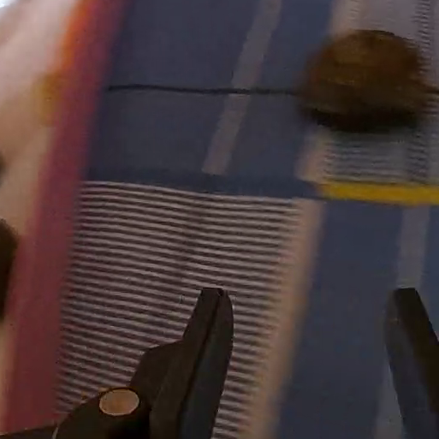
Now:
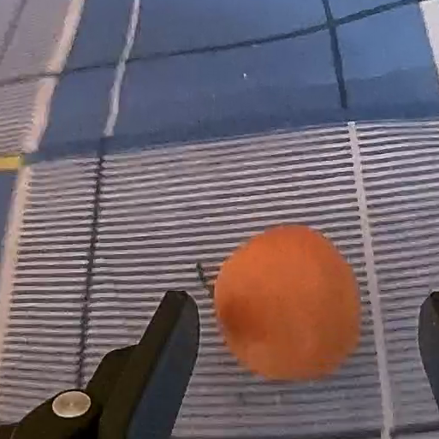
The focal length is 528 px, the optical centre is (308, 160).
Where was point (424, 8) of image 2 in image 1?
out of view
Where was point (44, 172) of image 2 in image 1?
out of view
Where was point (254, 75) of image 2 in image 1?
out of view
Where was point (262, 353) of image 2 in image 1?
out of view
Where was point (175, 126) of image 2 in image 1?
out of view
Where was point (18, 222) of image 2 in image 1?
out of view
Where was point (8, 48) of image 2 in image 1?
out of view
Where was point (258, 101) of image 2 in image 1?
out of view
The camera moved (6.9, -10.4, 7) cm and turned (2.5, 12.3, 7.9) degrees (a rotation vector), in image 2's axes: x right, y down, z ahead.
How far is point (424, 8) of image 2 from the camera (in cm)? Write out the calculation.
In image 1: out of view, so can't triangulate
Depth ≈ 19.3 cm
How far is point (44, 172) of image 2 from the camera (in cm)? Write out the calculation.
In image 1: out of view, so can't triangulate
Depth ≈ 19.2 cm
